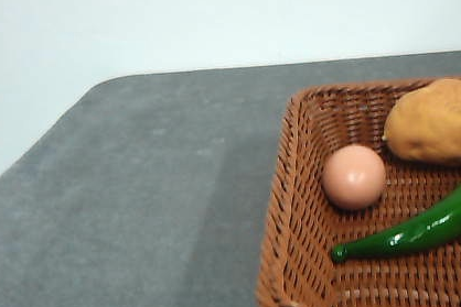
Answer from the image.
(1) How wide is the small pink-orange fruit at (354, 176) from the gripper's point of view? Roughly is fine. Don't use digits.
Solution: forty-three millimetres
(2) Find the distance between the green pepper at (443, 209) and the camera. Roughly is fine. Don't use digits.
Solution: three hundred five millimetres
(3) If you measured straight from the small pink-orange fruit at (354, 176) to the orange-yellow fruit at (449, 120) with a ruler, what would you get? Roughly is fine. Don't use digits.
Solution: eighty-six millimetres
